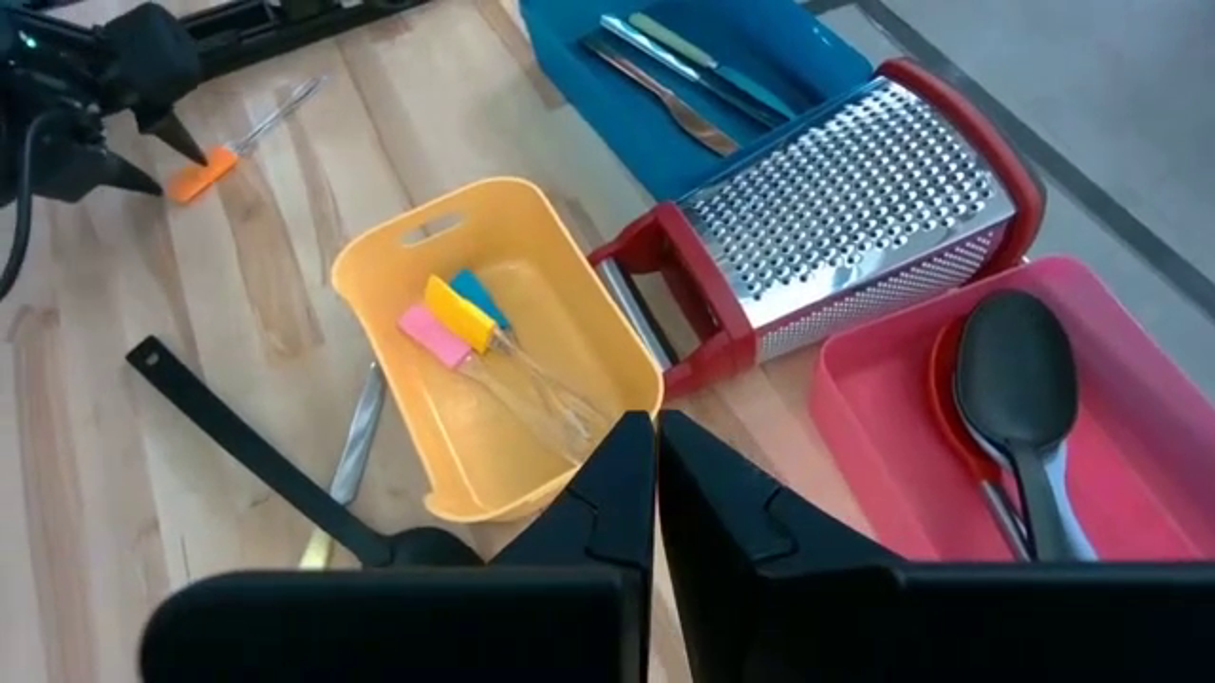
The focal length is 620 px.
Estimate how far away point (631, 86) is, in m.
0.548
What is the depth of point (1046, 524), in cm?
31.8
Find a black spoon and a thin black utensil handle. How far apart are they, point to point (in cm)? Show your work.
Black spoon: pixel (1014, 376), depth ~ 37.3 cm
Thin black utensil handle: pixel (149, 357), depth ~ 43.8 cm
Difference across the image ~ 57.6 cm
Depth difference = 43.8 - 37.3 = 6.5 cm
Straight-line distance = sqrt(difference across the image**2 + depth difference**2) = sqrt(57.6**2 + 6.5**2) = 58.0 cm
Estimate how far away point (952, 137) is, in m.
0.362
